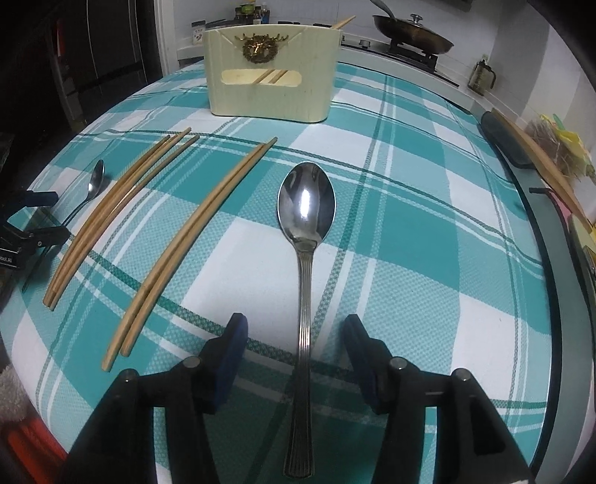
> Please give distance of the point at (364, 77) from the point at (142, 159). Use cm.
Around 52 cm.
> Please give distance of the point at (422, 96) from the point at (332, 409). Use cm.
Around 64 cm.
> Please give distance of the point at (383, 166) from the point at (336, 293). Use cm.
Around 15 cm.
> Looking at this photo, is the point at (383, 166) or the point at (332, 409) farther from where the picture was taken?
Farther: the point at (383, 166)
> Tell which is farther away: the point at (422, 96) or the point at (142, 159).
Probably the point at (422, 96).
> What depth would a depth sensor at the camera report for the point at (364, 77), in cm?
Approximately 41 cm.
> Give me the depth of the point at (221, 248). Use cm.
Close to 15 cm.
